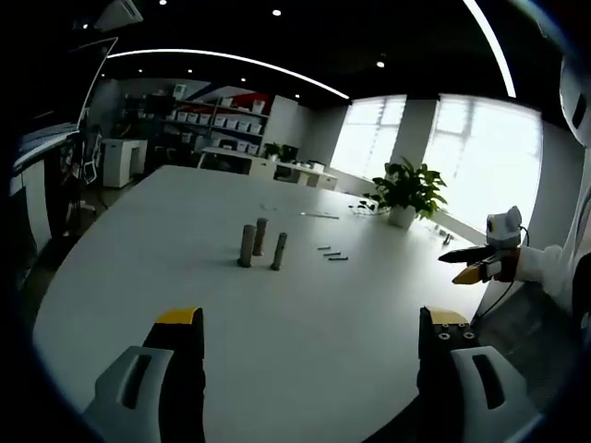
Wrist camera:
How far away from the viewer does point (440, 241) sit? [mm] A rough figure will do.
Answer: In camera coordinates, point (440, 241) has a depth of 967 mm.
For this image, is point (237, 190) less than 380 mm away from the camera? Write 1 for yes and 0 for no.
Answer: 0
Let me know the depth of point (341, 155). [mm] A rough figure will do.
Answer: In camera coordinates, point (341, 155) has a depth of 4293 mm.
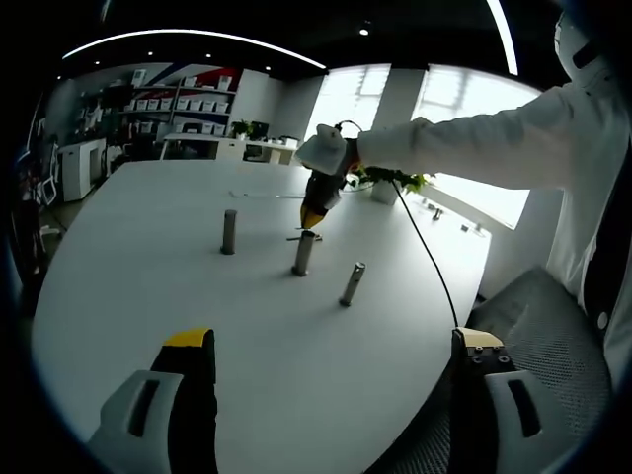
How far away from the viewer does point (273, 133) sit? [mm] A rough figure will do.
Answer: In camera coordinates, point (273, 133) has a depth of 5202 mm.
For this image, is point (187, 291) less than 300 mm away from the camera? Write 1 for yes and 0 for no.
Answer: 1
Let me know the depth of point (454, 296). [mm] A rough figure will do.
Answer: In camera coordinates, point (454, 296) has a depth of 366 mm.
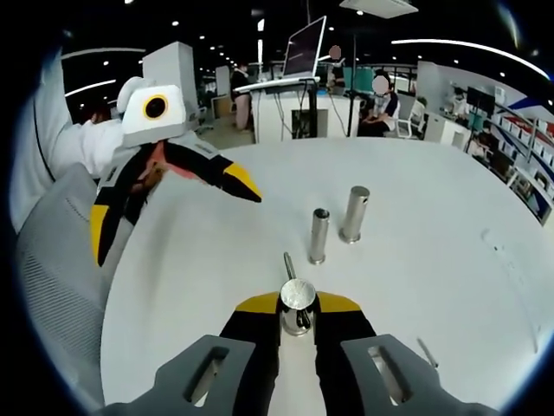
How far away from the viewer does point (246, 161) sit? [mm] A rough figure will do.
Answer: In camera coordinates, point (246, 161) has a depth of 387 mm.
For this image, is point (291, 196) less than 400 mm away from the camera? Write 1 for yes and 0 for no.
Answer: 1
Let me know the depth of point (304, 348). [mm] A rough figure will do.
Answer: In camera coordinates, point (304, 348) has a depth of 117 mm.
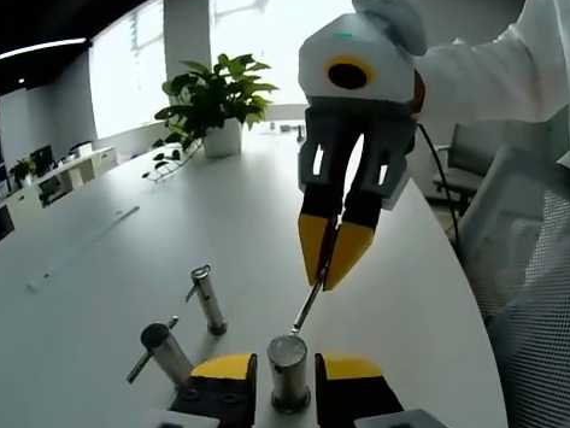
How far away from the viewer does point (272, 257) sit? [mm] A rough figure will do.
Answer: In camera coordinates, point (272, 257) has a depth of 297 mm.
For this image, is point (260, 326) less than 400 mm away from the camera? Write 1 for yes and 0 for no.
Answer: 1
Let me know the depth of point (177, 233). [mm] A rough figure will do.
Answer: In camera coordinates, point (177, 233) has a depth of 365 mm.
